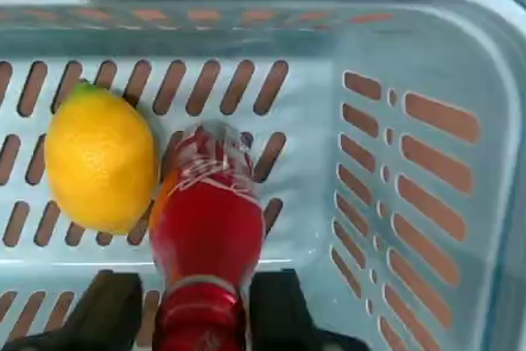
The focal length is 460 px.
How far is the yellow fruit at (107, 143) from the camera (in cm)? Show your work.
Physical span ≈ 7.6 cm
Opposite edges: (78, 223), (124, 99)
Apparent span = √((124 - 78)² + (223 - 99)²) = 132 px
Distance from the camera = focal length · physical span / apparent span = 460 · 7.6 / 132 = 26.5 cm
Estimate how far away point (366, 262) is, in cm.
25.3
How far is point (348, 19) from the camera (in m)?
0.171
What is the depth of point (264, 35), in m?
0.284
